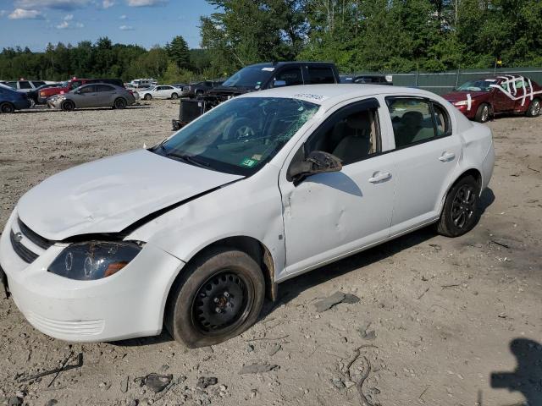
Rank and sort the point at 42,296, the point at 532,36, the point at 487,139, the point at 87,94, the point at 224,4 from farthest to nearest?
the point at 224,4, the point at 532,36, the point at 87,94, the point at 487,139, the point at 42,296

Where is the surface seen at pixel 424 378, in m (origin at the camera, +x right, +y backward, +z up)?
(0.95, -2.93, -1.09)

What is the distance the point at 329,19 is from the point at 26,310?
56.1m

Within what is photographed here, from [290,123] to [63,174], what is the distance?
185cm

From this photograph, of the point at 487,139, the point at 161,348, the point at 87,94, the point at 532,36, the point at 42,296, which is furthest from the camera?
the point at 532,36

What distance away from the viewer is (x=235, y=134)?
394 centimetres

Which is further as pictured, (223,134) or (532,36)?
(532,36)

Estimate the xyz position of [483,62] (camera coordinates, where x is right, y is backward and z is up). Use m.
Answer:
(17.03, -37.66, 11.27)

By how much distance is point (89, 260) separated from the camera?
8.91ft

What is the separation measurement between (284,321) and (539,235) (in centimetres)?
338

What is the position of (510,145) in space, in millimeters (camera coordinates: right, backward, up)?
(5622, -11070, 1343)

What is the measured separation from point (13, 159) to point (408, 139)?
8.73 meters

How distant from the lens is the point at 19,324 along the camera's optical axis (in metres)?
3.46

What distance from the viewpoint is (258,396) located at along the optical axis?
109 inches

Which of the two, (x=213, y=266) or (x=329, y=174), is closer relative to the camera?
(x=213, y=266)

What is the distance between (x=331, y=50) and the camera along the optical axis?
48.3 m

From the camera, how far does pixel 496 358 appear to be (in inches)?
123

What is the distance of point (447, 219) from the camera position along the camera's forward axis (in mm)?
4875

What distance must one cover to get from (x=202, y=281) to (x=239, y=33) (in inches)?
2285

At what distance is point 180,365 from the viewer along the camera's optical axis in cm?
303

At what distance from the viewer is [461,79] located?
92.0ft

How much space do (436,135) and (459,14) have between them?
4270 cm

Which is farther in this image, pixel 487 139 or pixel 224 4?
pixel 224 4
